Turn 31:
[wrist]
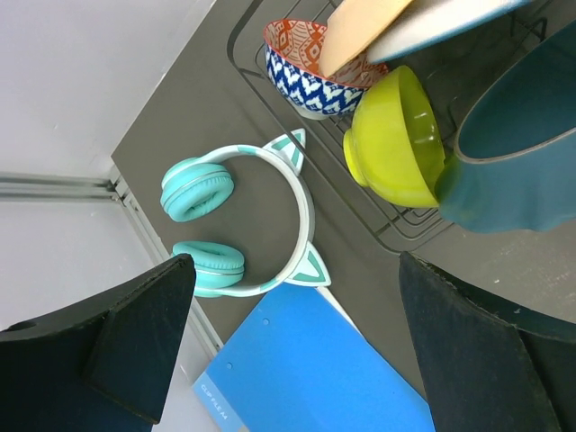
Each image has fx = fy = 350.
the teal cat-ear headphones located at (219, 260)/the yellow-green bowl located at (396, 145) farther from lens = teal cat-ear headphones
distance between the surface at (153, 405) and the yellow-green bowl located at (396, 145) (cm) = 19.9
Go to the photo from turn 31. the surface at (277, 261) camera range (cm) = 42.7
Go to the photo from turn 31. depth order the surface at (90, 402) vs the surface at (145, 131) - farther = surface at (145, 131)
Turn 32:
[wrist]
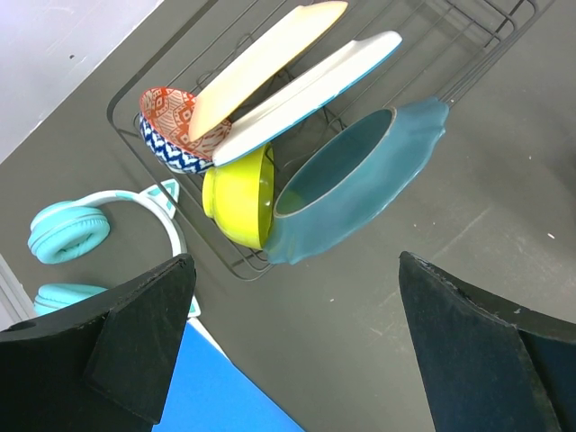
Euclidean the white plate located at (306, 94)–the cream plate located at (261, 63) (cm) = 5.0
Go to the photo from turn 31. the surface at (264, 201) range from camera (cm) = 43.4
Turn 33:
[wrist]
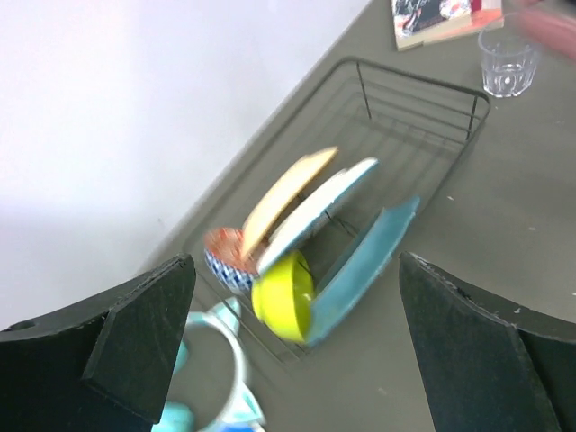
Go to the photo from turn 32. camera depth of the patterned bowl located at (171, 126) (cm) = 38.1
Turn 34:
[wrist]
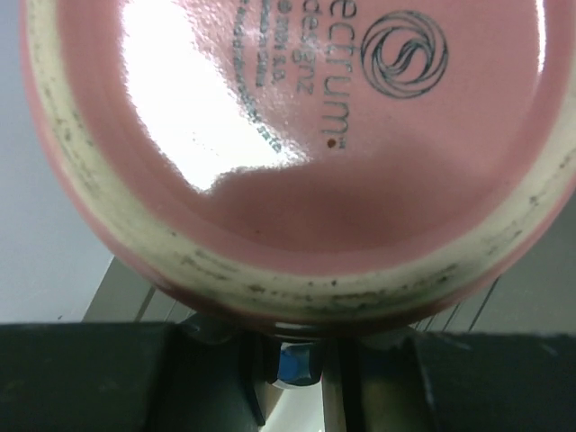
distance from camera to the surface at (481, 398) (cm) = 2.9
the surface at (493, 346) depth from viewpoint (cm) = 3.2
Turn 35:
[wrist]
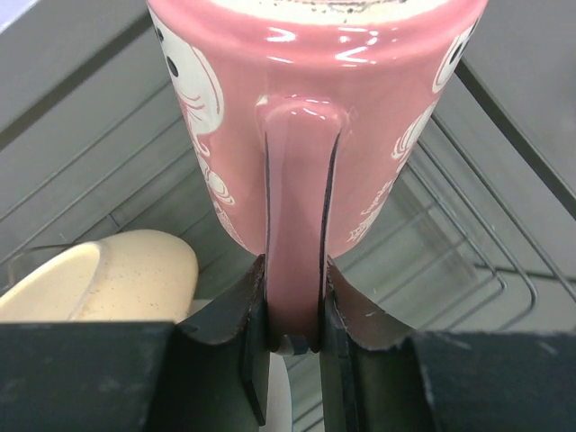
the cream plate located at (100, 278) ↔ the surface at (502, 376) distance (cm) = 16.0
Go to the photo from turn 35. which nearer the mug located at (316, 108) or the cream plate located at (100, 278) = mug
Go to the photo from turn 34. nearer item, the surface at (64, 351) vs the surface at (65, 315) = surface at (64, 351)
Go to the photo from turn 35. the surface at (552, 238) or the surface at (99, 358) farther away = surface at (552, 238)
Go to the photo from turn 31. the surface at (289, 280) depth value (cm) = 39.0
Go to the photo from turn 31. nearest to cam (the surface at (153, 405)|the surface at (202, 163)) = surface at (153, 405)
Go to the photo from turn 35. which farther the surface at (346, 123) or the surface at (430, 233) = surface at (430, 233)
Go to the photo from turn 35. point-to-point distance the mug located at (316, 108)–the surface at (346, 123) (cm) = 0.9
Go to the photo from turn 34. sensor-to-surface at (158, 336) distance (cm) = 3.4
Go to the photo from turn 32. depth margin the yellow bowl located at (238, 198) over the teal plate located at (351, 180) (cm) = 6.2
